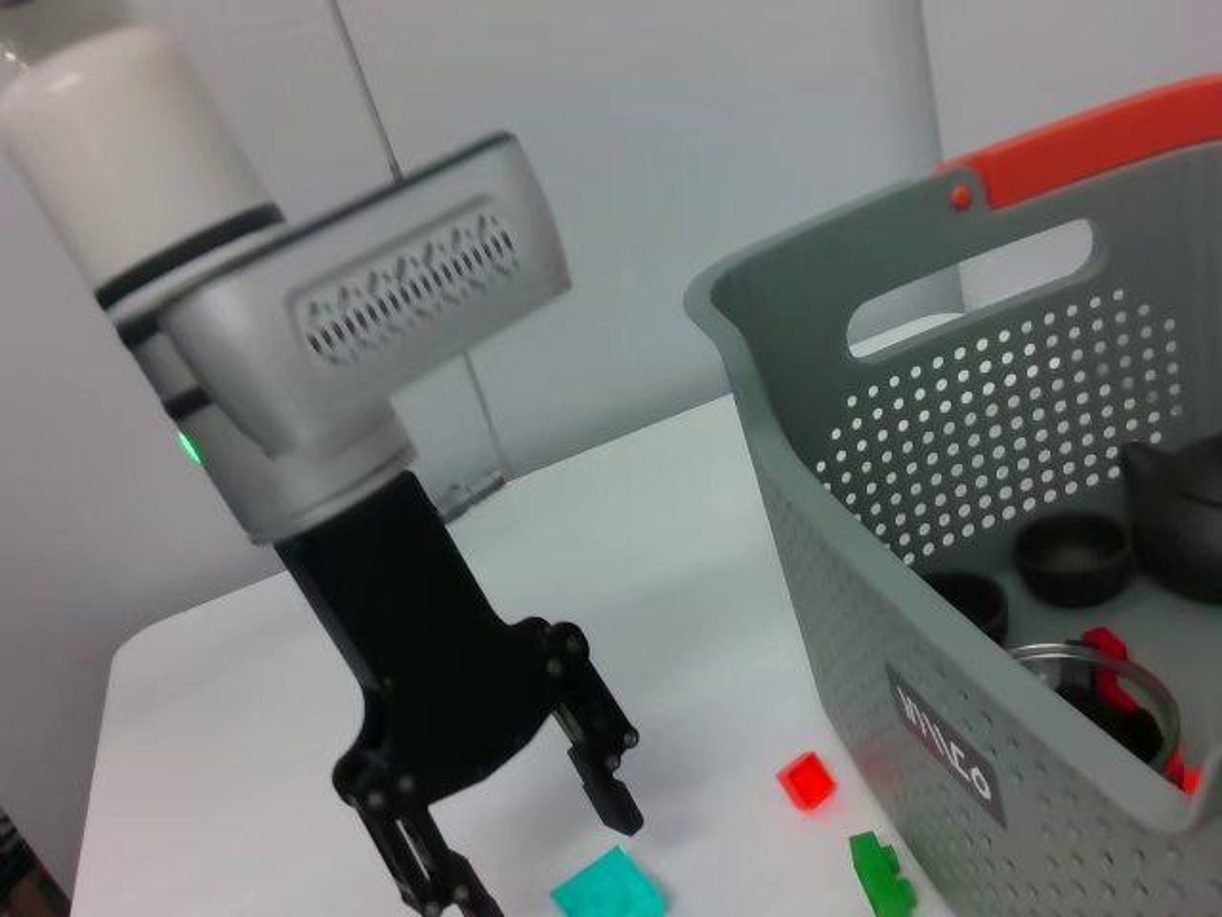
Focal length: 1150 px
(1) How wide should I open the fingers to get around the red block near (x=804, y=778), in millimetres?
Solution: 19mm
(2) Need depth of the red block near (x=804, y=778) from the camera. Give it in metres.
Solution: 0.449m
